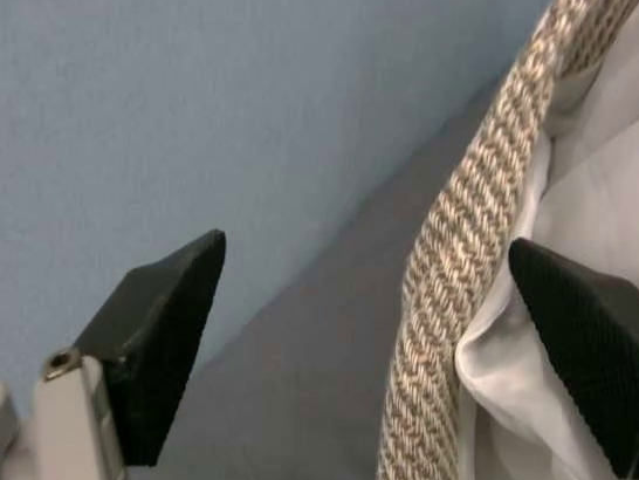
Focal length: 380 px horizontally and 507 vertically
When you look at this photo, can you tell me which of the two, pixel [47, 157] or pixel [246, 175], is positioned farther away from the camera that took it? pixel [246, 175]
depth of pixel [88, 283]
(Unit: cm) 33.1
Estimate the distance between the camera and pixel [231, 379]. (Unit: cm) 36.8
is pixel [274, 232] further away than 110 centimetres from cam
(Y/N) N
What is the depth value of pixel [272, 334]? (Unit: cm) 39.2
